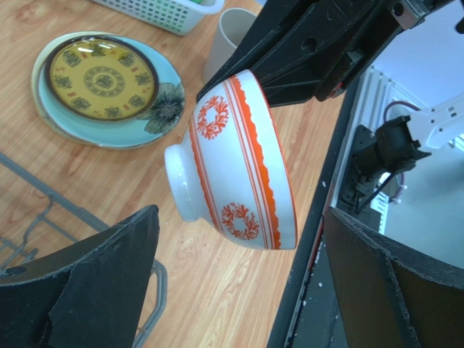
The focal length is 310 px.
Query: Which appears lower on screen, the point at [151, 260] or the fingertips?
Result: the point at [151, 260]
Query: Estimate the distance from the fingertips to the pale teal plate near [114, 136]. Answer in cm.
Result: 33.6 cm
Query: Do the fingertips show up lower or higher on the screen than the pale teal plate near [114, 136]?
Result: lower
